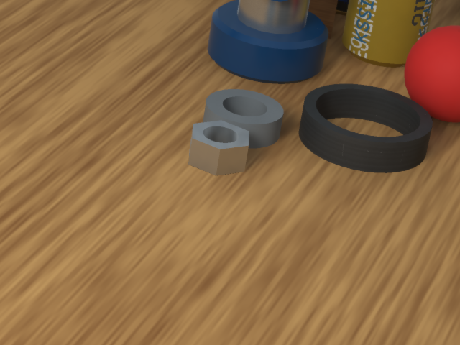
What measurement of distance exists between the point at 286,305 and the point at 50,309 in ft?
0.462

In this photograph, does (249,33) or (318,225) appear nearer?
(318,225)

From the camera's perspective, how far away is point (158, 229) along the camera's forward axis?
1004mm

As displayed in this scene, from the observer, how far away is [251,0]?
47.84 inches

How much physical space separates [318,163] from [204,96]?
0.118 meters

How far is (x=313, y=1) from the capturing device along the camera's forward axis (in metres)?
1.305

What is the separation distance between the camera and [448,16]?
1402 millimetres

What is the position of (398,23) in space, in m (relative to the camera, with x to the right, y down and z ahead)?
(0.133, -0.117, 1.259)

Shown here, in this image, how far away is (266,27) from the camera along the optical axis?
1218mm

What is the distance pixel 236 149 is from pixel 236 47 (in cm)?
15.9

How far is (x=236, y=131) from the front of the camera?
109.6 cm

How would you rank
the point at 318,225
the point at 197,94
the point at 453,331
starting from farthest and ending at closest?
the point at 197,94 > the point at 318,225 > the point at 453,331

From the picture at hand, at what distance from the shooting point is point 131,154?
108.7 centimetres

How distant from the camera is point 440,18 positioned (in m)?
1.394

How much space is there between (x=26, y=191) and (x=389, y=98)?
29.9 cm

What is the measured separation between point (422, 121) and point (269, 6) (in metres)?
0.154

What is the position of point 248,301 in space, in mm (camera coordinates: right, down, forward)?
(11, 76, 945)

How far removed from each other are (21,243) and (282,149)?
23.6cm

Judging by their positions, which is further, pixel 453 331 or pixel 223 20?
pixel 223 20

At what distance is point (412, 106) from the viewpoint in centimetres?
116.4

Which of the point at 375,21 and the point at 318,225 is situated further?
the point at 375,21

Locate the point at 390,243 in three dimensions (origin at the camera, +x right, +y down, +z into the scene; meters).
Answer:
(0.103, 0.046, 1.030)

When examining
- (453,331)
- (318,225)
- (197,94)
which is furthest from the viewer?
(197,94)
